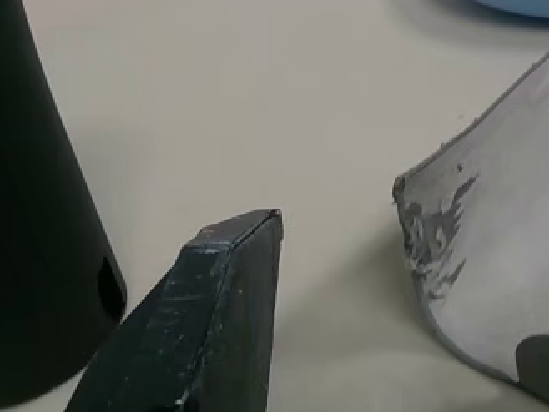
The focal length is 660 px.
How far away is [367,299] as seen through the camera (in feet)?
0.610

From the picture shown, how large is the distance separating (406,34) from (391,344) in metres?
0.190

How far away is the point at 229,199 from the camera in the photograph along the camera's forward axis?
0.770 feet

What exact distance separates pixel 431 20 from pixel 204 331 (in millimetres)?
289

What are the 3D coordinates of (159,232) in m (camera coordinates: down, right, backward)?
(0.009, -0.037, -0.229)

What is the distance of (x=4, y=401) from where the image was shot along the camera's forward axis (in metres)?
0.188

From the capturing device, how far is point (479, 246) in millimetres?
178

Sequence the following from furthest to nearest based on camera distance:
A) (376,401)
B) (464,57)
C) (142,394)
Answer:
1. (464,57)
2. (376,401)
3. (142,394)

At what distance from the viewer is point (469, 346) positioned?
0.538ft

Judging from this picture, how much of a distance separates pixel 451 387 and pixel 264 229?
3.47 inches

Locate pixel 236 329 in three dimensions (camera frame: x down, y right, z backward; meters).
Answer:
(0.014, -0.004, -0.075)

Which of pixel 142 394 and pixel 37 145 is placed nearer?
pixel 142 394

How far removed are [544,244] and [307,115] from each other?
0.116 metres

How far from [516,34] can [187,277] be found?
27.1 cm

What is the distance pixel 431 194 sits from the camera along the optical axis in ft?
0.494

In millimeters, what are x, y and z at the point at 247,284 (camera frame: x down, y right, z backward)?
(9, -3, -82)

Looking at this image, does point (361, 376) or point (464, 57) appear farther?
point (464, 57)

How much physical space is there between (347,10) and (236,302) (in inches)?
11.92

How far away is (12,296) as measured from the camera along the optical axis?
0.582ft

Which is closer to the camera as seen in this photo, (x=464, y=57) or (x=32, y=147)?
(x=32, y=147)

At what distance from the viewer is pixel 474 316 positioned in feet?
0.561

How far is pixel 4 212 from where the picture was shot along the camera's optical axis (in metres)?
0.168

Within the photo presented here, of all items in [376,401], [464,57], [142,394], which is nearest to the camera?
[142,394]
